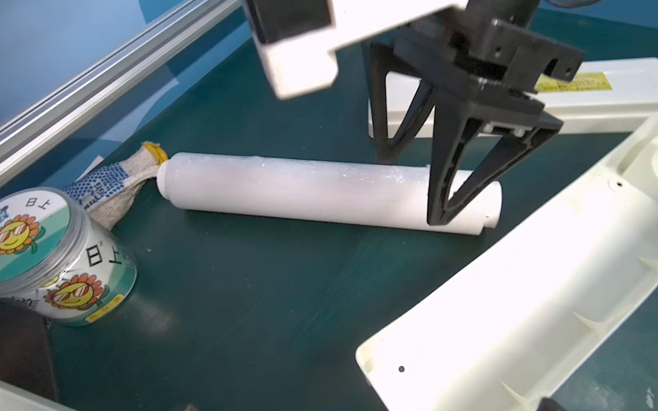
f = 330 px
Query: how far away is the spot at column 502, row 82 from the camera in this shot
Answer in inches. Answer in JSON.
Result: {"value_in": 5.5}
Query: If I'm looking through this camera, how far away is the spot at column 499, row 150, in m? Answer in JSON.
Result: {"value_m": 0.184}
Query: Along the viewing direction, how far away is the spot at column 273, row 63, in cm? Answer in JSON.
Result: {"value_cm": 11.9}
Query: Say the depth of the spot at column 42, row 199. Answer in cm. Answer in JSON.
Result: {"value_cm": 28.0}
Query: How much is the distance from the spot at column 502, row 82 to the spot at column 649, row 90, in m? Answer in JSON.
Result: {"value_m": 0.327}
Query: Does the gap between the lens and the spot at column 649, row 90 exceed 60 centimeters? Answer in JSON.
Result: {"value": false}
